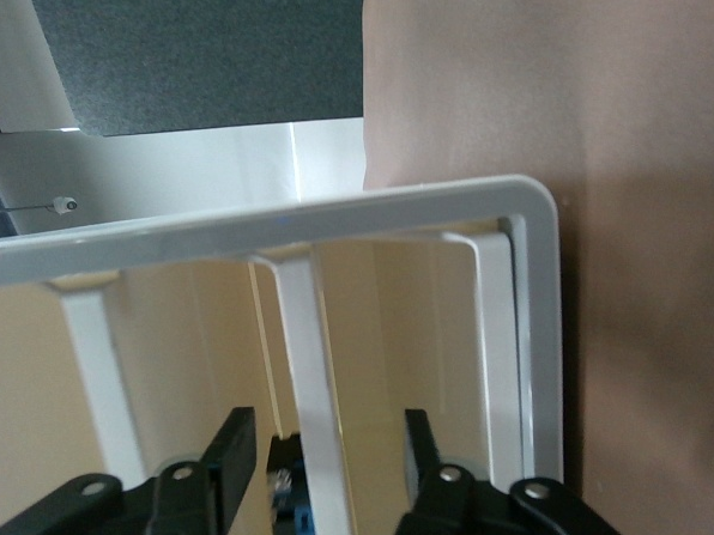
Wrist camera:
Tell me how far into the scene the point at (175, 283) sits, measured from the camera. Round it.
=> About 17 cm
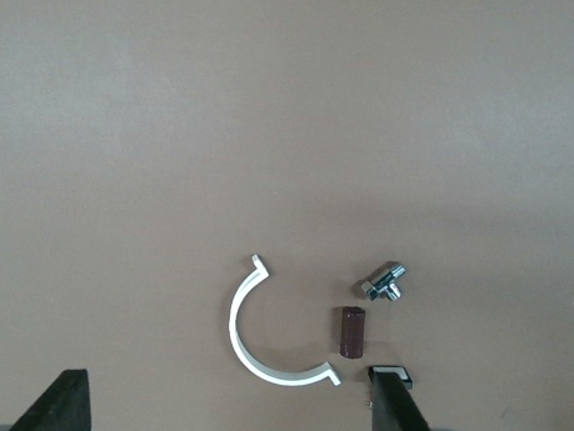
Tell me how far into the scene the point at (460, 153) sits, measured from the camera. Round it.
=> About 62 cm
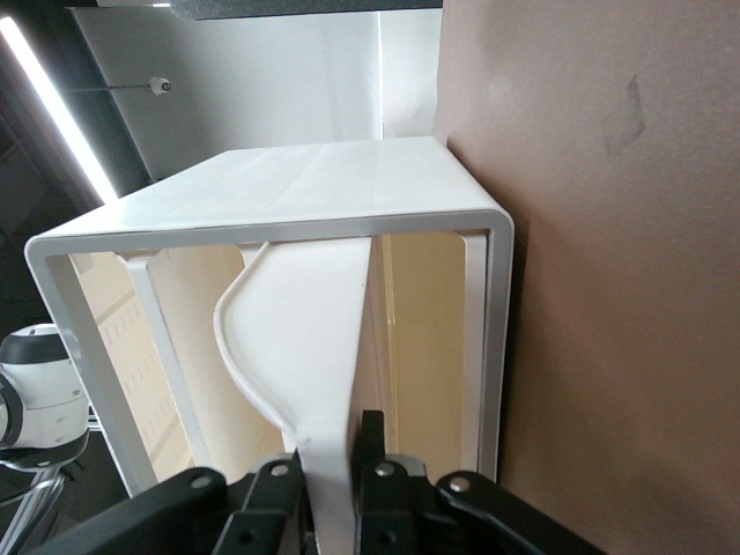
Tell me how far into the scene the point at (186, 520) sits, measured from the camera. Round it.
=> About 10 cm
